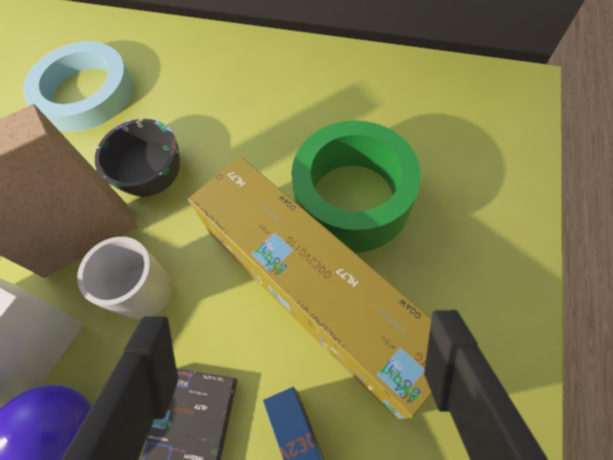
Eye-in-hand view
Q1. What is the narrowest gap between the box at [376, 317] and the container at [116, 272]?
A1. roughly 48 mm

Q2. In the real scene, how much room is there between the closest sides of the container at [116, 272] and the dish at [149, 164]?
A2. roughly 64 mm

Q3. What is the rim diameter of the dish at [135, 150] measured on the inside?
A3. roughly 70 mm

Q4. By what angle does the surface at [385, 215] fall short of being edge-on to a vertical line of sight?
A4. roughly 90°

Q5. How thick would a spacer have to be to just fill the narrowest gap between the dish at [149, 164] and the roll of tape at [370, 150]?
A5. roughly 115 mm

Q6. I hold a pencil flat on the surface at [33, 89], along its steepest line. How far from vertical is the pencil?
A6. roughly 90°

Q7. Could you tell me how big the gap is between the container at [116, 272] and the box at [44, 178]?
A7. roughly 35 mm

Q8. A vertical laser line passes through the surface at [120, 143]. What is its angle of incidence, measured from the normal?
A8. roughly 78°

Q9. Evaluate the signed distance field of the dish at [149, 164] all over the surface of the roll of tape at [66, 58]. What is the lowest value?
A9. roughly 47 mm

